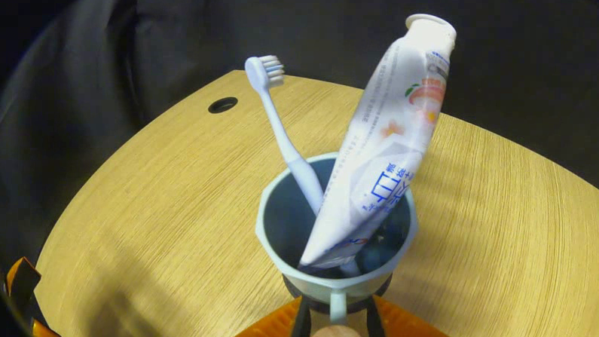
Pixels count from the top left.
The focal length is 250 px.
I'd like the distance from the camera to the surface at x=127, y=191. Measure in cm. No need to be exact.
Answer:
Around 33 cm.
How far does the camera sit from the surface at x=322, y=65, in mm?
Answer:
Around 398 mm.
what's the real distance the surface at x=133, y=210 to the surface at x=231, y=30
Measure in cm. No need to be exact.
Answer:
Around 44 cm.
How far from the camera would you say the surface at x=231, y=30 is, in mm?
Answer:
Around 430 mm.
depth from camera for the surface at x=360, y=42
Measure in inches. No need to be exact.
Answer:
Around 12 in.
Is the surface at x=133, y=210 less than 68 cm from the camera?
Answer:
Yes.
